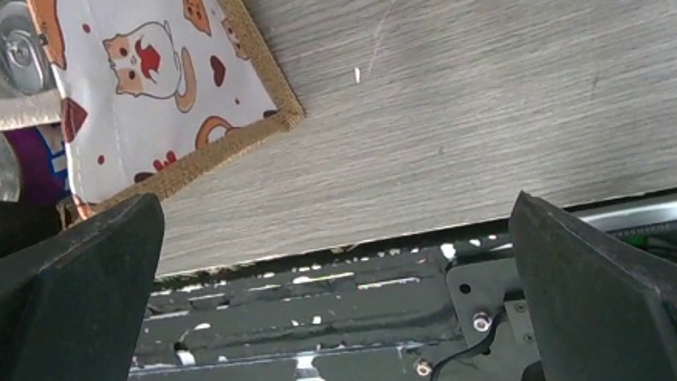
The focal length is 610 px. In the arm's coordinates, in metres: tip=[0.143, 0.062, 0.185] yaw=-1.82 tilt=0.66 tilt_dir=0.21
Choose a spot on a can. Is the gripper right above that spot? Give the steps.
Can: at (5, 45)
Spot straight below the gripper: (453, 75)
Offset right in the image: about -0.166 m
Offset up in the image: about 0.025 m
Image right, in the arm's axes = (cos(yaw), sin(yaw)) = (cos(-1.82), sin(-1.82)) = (-0.247, -0.969)
Image up, in the arm's axes = (-sin(yaw), cos(yaw)) = (0.969, -0.247)
Move = offset right * image right + offset up * image up = -0.166 * (-0.247, -0.969) + 0.025 * (0.969, -0.247) = (0.065, 0.155) m
New position = tip + move = (0.143, 0.062) + (0.065, 0.155) = (0.208, 0.217) m
Length of the move = sqrt(0.065^2 + 0.155^2) = 0.168 m
Lined up (within 0.02 m)? 0.168 >= 0.02, so no
